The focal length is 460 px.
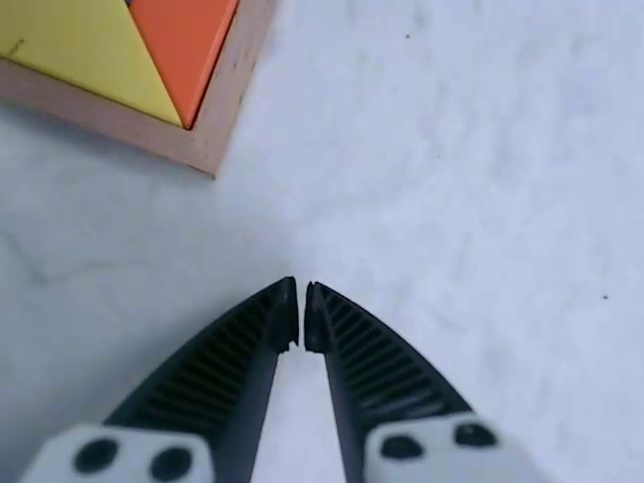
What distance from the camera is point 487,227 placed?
0.537ft

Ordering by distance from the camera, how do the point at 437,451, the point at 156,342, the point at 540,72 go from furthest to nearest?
the point at 540,72 → the point at 156,342 → the point at 437,451

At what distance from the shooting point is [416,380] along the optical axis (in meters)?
0.096

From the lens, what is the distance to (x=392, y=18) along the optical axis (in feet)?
0.538

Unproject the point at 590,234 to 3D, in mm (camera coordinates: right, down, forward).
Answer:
(101, 0, 170)

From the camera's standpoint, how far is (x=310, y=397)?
6.26 inches

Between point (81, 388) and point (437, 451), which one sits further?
point (81, 388)

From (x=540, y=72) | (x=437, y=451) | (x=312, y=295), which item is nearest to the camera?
(x=437, y=451)

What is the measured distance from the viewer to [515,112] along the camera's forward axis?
0.169 metres

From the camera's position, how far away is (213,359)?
0.334 ft

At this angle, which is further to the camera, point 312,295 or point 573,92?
point 573,92

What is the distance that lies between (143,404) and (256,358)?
1.02 inches

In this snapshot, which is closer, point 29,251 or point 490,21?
point 29,251

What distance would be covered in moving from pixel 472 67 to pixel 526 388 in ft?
0.390

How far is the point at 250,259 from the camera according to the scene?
15.5 centimetres

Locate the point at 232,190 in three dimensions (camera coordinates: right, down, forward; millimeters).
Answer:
(-28, -15, 155)

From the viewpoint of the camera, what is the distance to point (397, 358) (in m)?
0.102

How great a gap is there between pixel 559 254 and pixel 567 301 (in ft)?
0.059

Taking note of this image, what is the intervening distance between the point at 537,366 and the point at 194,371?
130 mm

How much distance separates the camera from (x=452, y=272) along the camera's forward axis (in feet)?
0.528

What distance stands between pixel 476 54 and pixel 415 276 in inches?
3.31

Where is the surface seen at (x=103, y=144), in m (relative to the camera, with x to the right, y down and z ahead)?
(-0.070, -0.030, 0.152)

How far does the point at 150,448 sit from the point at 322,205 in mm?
98
